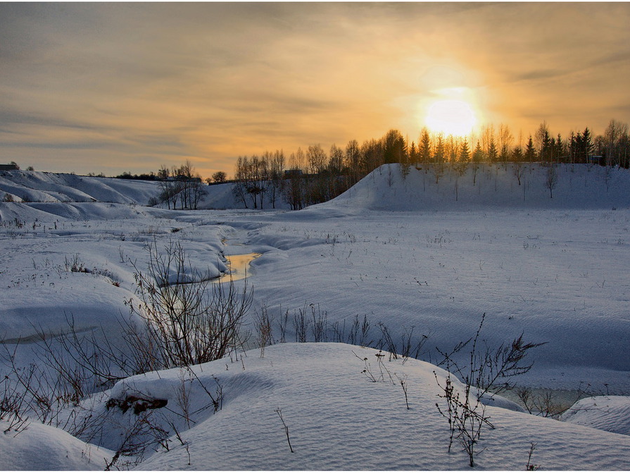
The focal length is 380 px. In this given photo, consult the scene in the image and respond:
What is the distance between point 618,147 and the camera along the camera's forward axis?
57.4 metres

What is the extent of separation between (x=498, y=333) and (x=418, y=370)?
404 cm

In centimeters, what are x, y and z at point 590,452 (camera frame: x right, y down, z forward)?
(218, 171, 297)

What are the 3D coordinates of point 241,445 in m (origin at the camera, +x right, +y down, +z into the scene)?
(-0.61, 1.74, 3.12)

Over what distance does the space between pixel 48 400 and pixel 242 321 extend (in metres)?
4.81

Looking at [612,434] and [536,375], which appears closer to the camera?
[612,434]

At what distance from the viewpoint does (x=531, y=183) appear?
50.4 m

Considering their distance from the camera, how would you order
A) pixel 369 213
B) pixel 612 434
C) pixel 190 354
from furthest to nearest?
1. pixel 369 213
2. pixel 190 354
3. pixel 612 434

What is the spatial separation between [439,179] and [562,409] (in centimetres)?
5136

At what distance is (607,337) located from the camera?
7595 millimetres

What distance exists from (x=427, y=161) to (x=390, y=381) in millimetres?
60611

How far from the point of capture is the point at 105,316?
27.4ft

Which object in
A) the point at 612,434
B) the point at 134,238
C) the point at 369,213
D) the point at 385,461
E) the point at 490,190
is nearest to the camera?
the point at 385,461

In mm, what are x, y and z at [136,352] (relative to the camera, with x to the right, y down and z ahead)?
(-3442, 2225, 7266)

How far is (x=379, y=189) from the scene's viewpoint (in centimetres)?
5163

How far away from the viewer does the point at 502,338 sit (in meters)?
7.89

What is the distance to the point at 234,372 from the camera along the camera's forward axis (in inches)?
191

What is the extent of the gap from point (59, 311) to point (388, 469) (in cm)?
809

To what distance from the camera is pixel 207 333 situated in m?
8.31

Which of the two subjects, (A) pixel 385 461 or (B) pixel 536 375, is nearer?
(A) pixel 385 461

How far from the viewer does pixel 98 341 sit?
25.9 ft

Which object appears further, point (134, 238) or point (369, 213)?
point (369, 213)

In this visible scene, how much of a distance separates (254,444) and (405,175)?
54.0 meters
